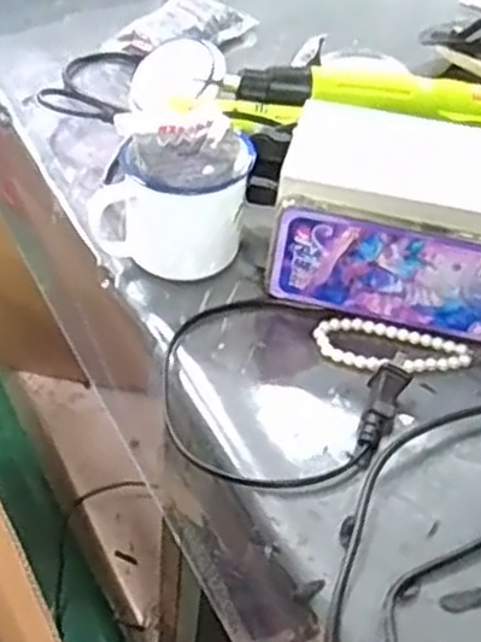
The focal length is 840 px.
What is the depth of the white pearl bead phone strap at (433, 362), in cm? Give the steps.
Endpoints: (311, 334), (469, 365)
Physical span ≈ 10.1 cm
Apparent span = √((469 - 311)² + (365 - 334)²) = 161 px
Depth = focal length × physical span / apparent span = 840 × 10.1 / 161 = 52.7 cm
